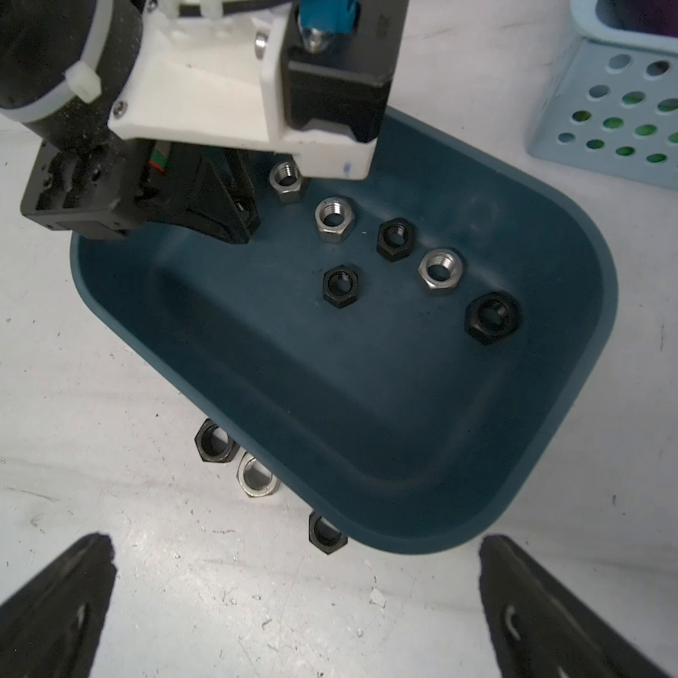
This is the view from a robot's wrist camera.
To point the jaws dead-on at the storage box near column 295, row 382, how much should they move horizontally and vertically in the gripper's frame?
left: 0.003 meters and down: 0.037 meters

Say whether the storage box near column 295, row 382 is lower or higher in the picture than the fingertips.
higher

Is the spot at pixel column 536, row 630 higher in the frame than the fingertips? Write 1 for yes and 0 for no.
0

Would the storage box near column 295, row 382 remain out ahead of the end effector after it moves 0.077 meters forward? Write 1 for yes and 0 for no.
1

